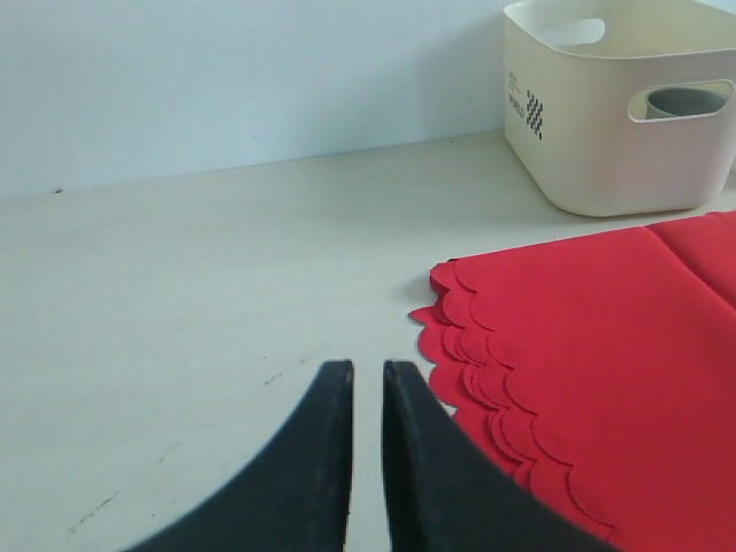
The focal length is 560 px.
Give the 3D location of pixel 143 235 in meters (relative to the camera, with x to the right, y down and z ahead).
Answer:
(-0.222, -0.015, 0.567)

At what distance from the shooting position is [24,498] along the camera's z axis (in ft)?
1.055

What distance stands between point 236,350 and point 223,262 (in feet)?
0.405

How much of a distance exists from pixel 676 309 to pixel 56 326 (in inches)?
18.14

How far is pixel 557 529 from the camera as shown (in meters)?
0.063

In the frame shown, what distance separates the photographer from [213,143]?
672 millimetres

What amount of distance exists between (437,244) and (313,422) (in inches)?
16.50

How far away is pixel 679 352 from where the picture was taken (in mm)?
354

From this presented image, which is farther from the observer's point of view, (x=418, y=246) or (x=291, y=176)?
(x=291, y=176)

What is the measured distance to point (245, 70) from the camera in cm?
63.0

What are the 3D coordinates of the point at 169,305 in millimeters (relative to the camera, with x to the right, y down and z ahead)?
(-160, 45, 463)

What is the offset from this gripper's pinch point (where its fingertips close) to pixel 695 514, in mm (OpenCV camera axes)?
(153, 92, 149)

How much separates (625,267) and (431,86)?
1.107 feet

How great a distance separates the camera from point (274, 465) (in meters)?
0.077

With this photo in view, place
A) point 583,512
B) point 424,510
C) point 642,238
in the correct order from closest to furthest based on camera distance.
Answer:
point 424,510 < point 583,512 < point 642,238

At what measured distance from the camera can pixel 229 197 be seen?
62.2 centimetres

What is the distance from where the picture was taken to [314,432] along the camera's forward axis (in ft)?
0.282

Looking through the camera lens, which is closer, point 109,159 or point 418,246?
point 418,246

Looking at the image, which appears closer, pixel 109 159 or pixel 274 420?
pixel 274 420

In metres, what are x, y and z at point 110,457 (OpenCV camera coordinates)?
(-0.152, 0.123, 0.340)

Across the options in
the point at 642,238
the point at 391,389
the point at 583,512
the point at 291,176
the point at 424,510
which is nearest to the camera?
the point at 424,510

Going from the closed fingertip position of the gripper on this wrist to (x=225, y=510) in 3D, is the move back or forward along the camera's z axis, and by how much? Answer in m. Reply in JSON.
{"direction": "back", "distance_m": 0.054}

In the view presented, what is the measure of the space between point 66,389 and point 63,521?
108 mm

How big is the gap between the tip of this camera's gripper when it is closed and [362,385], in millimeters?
252

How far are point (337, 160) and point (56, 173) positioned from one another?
327 mm

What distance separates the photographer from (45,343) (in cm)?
43.7

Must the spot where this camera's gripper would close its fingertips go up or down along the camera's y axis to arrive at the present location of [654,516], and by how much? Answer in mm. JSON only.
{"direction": "down", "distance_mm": 94}
